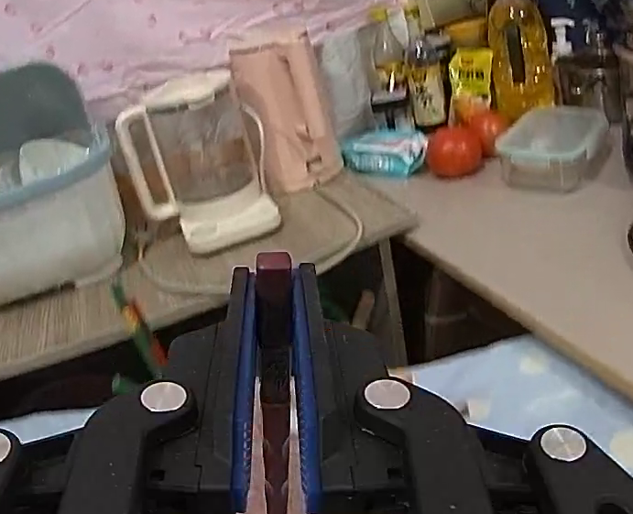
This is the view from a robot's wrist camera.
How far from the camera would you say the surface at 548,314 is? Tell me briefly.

The z-distance from the camera to the surface at 548,314 is 56.3 cm.

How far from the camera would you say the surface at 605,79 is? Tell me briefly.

The z-distance from the camera to the surface at 605,79 is 86.0 cm.

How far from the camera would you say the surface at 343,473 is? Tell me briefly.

The z-distance from the camera to the surface at 343,473 is 7.2 cm.

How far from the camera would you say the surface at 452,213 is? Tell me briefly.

The z-distance from the camera to the surface at 452,213 is 79.6 cm.

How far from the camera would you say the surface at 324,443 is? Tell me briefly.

The z-distance from the camera to the surface at 324,443 is 7.6 cm.

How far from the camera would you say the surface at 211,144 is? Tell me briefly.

The z-distance from the camera to the surface at 211,144 is 77.6 cm.

